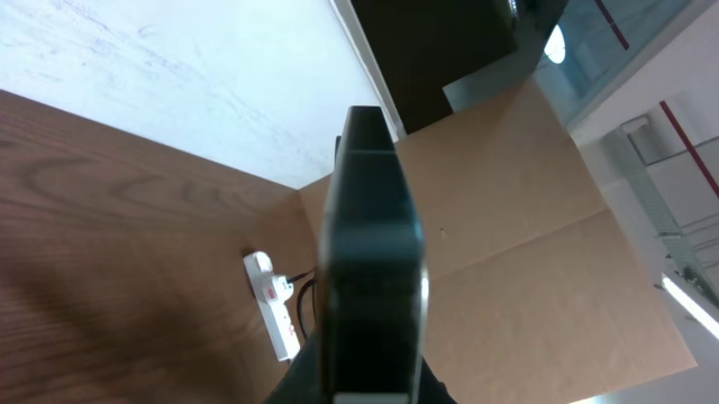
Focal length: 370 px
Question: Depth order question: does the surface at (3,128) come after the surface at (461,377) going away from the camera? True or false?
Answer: false

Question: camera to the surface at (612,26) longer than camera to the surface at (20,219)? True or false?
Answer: true

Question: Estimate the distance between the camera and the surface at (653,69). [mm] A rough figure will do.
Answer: about 1761 mm

